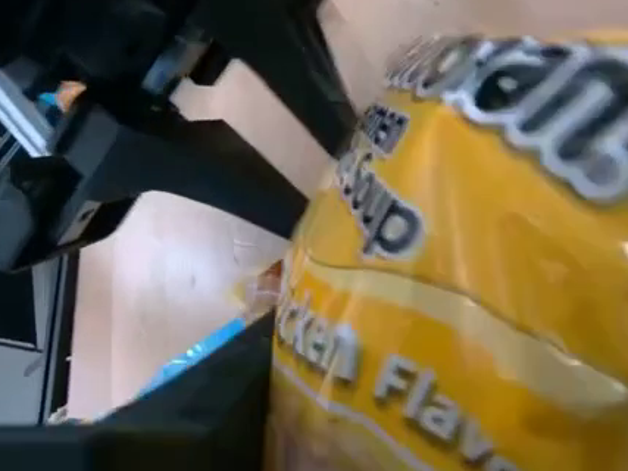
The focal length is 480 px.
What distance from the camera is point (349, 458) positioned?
0.214ft

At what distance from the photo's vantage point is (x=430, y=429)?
58 mm

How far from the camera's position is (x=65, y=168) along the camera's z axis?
0.540 feet

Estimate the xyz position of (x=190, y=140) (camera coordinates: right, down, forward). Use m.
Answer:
(-0.038, -0.029, 0.153)

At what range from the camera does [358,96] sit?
193mm

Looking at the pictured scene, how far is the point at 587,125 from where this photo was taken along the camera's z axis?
0.180 ft

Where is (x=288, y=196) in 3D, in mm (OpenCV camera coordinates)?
(-8, -13, 157)

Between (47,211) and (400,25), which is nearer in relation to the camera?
(47,211)

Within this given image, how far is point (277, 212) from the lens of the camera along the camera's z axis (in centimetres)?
15.1

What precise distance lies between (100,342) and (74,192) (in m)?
0.13

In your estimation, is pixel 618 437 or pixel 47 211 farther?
pixel 47 211

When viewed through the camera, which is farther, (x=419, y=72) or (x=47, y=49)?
(x=47, y=49)

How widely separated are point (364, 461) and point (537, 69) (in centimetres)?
5.7

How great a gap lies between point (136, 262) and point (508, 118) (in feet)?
0.82

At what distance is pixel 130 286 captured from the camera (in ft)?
0.89

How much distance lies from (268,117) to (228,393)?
0.605 ft

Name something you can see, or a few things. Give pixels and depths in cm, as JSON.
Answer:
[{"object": "yellow packet", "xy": [514, 256], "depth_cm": 5.6}]

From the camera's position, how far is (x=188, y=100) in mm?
305
